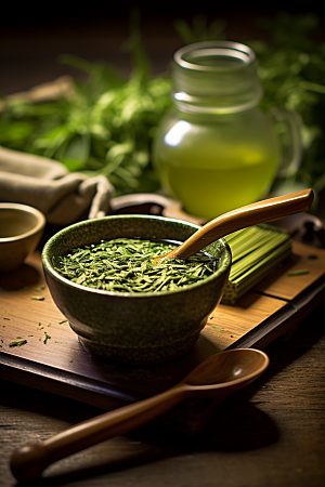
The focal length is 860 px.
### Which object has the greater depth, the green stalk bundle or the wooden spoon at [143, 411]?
the green stalk bundle

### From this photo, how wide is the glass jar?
roughly 11.7 cm

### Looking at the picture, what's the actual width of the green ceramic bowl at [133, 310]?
roughly 10.1 cm

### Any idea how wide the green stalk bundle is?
roughly 4.2 cm

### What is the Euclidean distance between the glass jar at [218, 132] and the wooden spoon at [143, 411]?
roughly 29.4 cm

